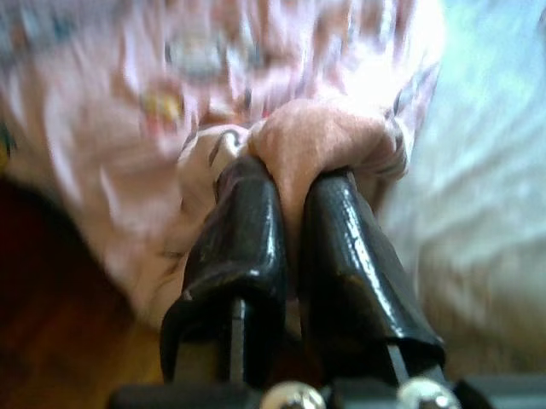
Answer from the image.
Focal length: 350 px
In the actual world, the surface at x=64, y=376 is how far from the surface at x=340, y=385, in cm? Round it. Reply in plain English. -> The distance of the surface at x=64, y=376 from the surface at x=340, y=385 is about 99 cm.
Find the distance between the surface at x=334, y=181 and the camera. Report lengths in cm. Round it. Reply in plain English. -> The estimated depth of the surface at x=334, y=181 from the camera is 7 cm.
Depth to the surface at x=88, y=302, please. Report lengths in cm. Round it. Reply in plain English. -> From the viewpoint of this photo, the surface at x=88, y=302 is 88 cm away.
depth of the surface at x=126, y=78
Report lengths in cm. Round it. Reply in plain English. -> From the lens, the surface at x=126, y=78 is about 61 cm away.
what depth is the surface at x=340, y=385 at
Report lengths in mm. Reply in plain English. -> The distance between the lens and the surface at x=340, y=385 is 57 mm.
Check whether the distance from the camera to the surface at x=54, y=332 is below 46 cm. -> No.
